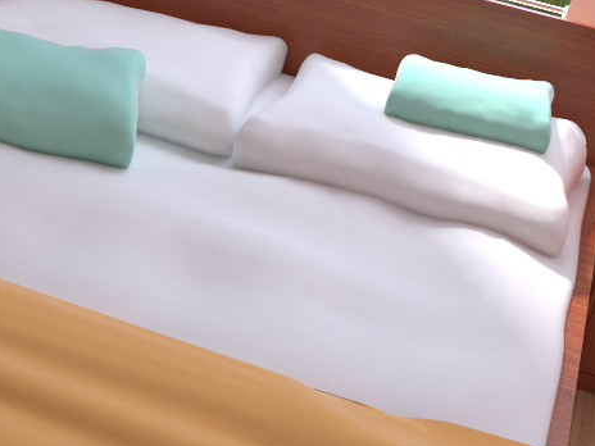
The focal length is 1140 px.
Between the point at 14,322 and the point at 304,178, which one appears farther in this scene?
the point at 304,178

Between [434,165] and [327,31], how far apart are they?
62 centimetres

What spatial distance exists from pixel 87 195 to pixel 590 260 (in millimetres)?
912

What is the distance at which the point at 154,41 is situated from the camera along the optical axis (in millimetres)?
2358

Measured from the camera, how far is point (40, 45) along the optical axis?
208cm

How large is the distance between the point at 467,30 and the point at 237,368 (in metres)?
1.27

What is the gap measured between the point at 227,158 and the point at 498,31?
700mm

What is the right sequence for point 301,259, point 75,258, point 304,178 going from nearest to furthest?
1. point 75,258
2. point 301,259
3. point 304,178

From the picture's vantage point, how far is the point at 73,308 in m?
1.51

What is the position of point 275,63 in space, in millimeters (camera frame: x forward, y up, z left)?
(2509, 346, 51)

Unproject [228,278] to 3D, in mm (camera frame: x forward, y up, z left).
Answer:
(1727, -85, 104)

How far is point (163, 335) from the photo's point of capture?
4.92 ft

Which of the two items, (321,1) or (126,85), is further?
(321,1)

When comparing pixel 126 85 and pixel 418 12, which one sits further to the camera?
pixel 418 12

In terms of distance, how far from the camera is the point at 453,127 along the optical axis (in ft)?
7.23

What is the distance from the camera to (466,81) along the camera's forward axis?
7.44 ft

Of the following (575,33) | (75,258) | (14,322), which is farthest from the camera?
(575,33)

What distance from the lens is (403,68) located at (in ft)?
7.55

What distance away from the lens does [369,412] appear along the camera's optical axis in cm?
144

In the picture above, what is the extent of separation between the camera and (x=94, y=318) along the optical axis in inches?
58.6

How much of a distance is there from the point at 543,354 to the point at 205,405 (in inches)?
23.0

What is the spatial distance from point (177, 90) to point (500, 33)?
73 centimetres

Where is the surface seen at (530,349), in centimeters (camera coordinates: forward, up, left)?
(171, -19, -34)
